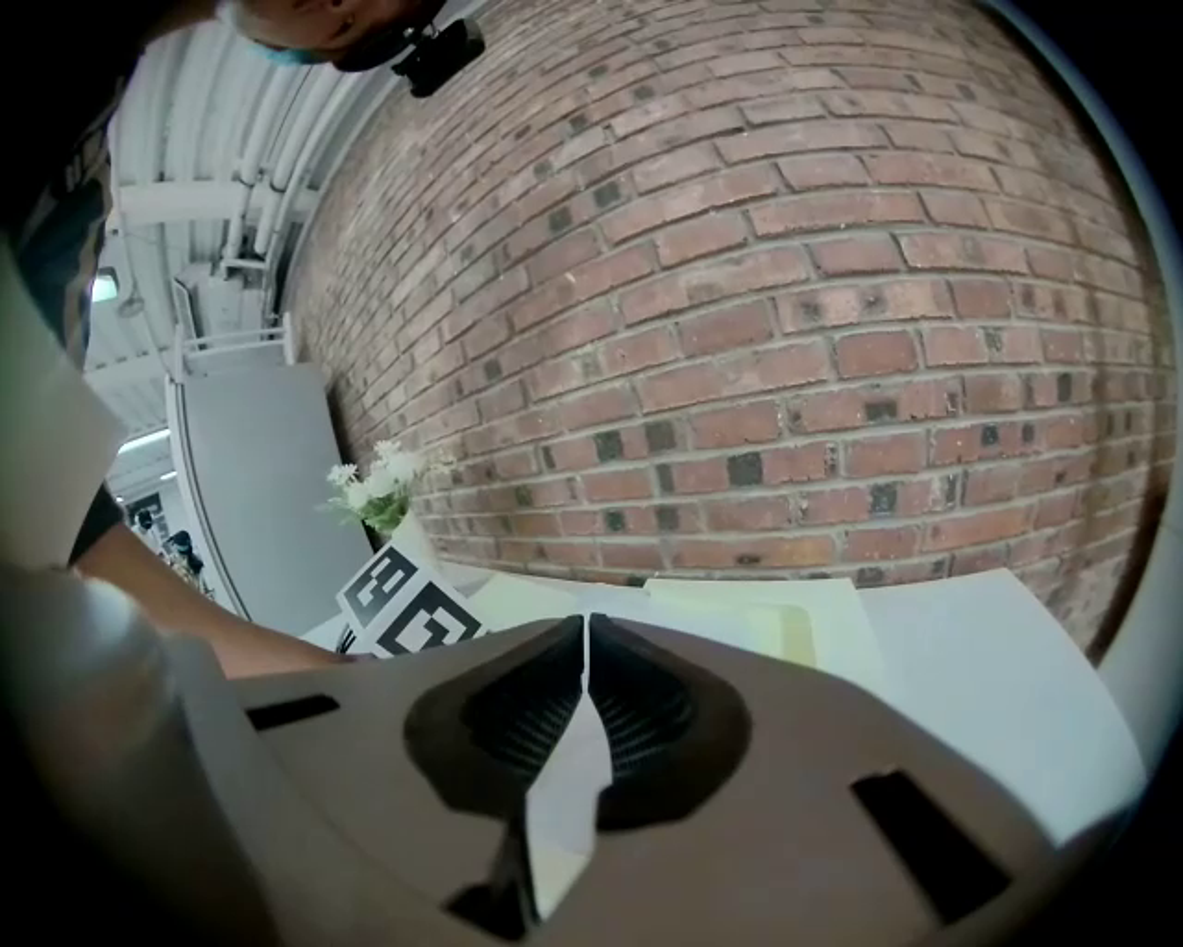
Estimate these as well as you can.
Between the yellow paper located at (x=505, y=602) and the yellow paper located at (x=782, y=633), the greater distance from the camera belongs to the yellow paper located at (x=505, y=602).
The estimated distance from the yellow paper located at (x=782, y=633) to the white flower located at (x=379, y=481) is 56.8cm.
